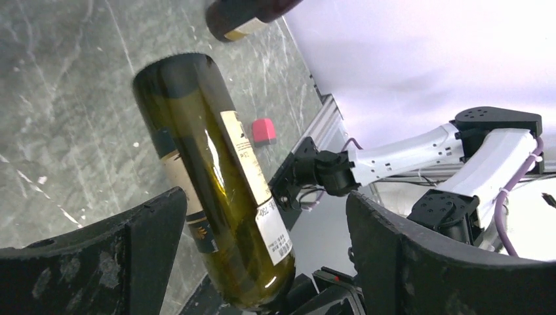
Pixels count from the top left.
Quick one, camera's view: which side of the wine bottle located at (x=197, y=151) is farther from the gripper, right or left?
Left

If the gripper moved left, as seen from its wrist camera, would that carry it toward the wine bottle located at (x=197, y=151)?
Yes

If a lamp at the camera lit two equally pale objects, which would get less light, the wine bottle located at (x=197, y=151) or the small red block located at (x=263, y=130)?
The small red block

